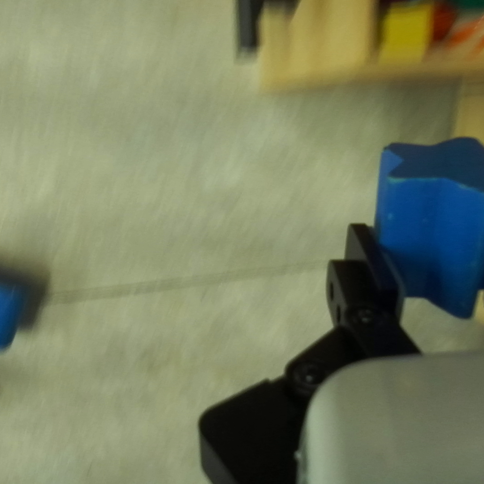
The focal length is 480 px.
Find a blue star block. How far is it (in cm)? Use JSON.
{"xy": [456, 188], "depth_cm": 12.7}
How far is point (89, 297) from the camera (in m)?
0.329
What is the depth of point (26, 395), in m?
0.335
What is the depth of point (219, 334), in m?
0.364
